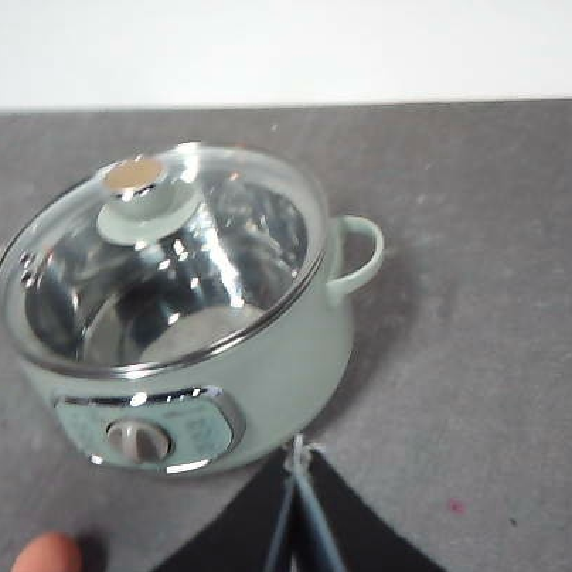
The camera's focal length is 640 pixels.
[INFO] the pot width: 0.225 m
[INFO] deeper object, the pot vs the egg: The pot
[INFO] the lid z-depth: 0.525 m
